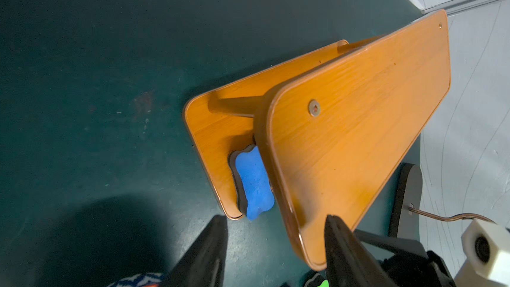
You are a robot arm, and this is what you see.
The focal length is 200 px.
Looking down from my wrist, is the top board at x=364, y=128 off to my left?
No
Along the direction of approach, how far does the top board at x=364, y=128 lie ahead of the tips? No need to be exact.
6 cm
